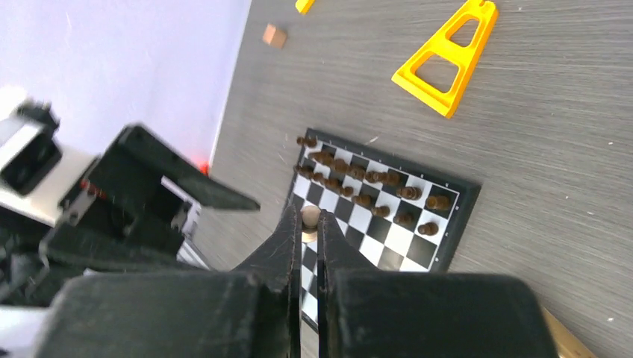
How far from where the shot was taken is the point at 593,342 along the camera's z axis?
282mm

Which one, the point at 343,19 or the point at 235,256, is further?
the point at 235,256

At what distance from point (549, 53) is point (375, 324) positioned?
39.4 cm

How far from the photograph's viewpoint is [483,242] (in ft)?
1.15

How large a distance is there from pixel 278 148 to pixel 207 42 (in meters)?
0.35

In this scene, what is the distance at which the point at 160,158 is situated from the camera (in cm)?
26.6

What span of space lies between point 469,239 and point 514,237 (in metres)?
0.04

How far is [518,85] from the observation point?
337 mm

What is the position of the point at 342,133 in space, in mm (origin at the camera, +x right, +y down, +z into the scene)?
(38, -71, 498)

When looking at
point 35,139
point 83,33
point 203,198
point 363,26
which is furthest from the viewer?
point 83,33

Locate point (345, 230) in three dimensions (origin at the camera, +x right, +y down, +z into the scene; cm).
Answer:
(3.9, 7.1, 45.7)

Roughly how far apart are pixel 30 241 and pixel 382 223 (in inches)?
14.16

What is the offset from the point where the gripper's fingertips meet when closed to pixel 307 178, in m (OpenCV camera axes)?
(-0.014, -0.019, 0.342)

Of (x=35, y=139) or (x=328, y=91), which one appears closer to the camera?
(x=35, y=139)

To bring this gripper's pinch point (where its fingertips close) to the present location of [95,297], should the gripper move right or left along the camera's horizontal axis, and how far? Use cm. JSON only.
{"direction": "left", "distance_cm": 2.0}

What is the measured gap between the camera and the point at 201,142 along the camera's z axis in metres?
0.82

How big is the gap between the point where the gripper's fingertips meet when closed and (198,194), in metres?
0.17

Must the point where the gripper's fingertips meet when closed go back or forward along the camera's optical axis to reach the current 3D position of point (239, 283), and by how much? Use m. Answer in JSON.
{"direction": "back", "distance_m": 0.116}

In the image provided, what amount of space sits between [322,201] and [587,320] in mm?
326

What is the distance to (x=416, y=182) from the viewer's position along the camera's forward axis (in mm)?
390

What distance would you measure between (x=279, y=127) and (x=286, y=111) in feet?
0.10

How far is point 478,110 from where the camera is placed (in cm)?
36.3

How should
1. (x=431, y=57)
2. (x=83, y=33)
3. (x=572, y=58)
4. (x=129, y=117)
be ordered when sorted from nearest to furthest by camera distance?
1. (x=572, y=58)
2. (x=431, y=57)
3. (x=83, y=33)
4. (x=129, y=117)

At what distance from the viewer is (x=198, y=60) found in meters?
0.75

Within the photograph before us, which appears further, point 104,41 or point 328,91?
point 104,41

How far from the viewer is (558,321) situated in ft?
0.97

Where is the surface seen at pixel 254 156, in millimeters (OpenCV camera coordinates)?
(-128, -46, 652)
